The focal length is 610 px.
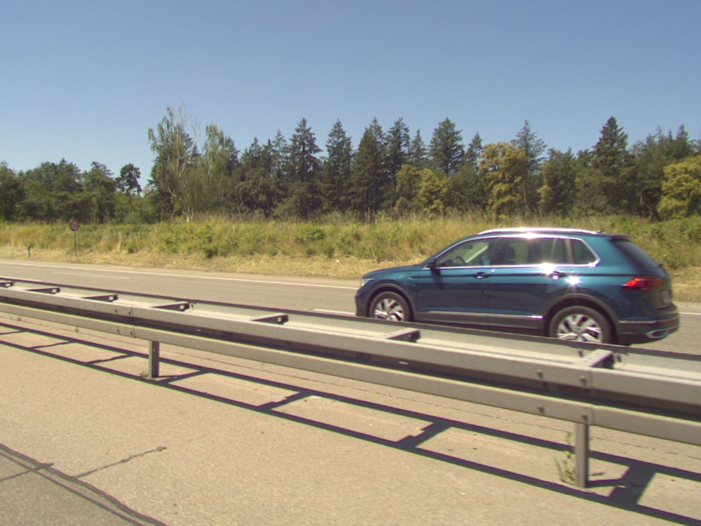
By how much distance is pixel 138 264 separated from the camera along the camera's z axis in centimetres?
3635

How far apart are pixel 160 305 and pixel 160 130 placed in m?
56.0

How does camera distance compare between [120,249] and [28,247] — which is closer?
[120,249]

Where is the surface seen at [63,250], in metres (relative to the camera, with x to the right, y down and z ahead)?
(-21.47, -0.84, 43.66)

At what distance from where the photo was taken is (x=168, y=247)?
37.5 metres

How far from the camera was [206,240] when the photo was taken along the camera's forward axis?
36.4 meters

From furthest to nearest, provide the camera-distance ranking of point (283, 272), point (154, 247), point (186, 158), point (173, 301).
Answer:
point (186, 158)
point (154, 247)
point (283, 272)
point (173, 301)

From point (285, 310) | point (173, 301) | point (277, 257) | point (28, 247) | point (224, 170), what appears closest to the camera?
point (285, 310)

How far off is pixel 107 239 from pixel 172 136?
2592 centimetres

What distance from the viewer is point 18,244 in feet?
160

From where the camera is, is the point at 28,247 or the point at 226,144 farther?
the point at 226,144

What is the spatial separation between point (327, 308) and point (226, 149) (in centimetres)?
5972

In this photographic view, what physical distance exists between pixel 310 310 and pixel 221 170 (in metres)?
58.1

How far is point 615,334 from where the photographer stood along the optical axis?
25.8ft

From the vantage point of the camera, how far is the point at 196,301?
1450 centimetres

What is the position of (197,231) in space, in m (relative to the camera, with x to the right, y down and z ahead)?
(-9.63, -1.89, 37.67)

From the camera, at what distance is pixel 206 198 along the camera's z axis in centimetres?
6769

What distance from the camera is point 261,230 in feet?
115

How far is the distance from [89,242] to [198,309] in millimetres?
33741

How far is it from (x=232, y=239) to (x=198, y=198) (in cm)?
3375

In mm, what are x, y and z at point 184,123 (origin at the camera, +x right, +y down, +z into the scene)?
(-19052, -15450, 67602)

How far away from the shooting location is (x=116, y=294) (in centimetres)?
1593

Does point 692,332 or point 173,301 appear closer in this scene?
point 692,332
